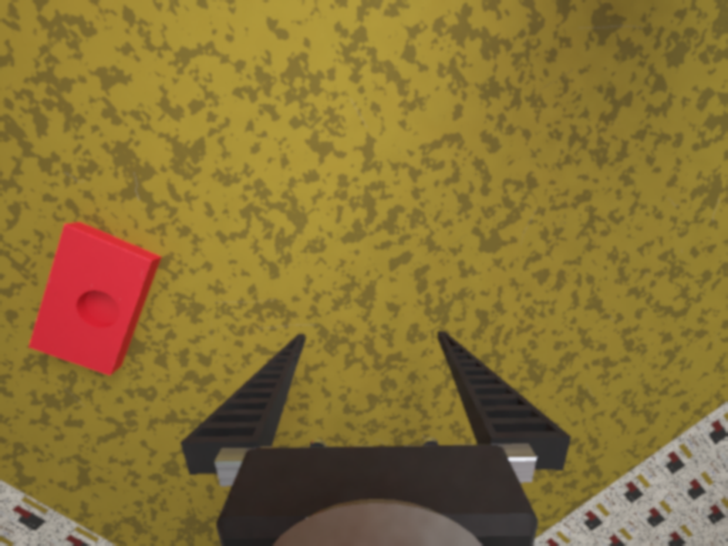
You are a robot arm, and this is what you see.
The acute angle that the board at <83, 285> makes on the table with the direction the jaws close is 62°.
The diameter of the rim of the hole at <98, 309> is 0.024 m.
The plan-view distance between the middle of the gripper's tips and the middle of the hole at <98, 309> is 0.163 m.
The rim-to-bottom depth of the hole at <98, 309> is 0.007 m.
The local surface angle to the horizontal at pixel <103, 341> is 0°.
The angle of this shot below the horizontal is 75°.
